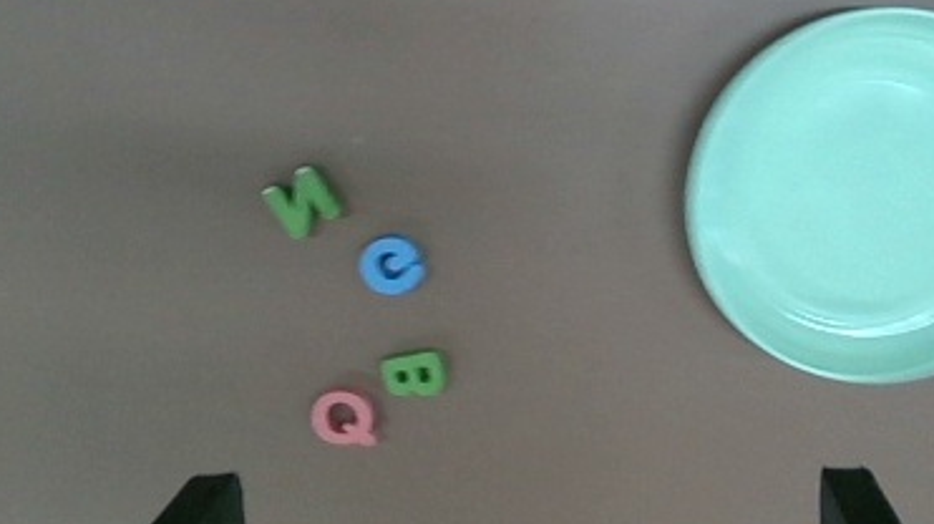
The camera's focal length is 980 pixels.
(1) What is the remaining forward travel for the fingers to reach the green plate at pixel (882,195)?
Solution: 357 millimetres
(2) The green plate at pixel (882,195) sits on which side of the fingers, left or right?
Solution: right
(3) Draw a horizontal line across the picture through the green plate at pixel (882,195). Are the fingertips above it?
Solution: no
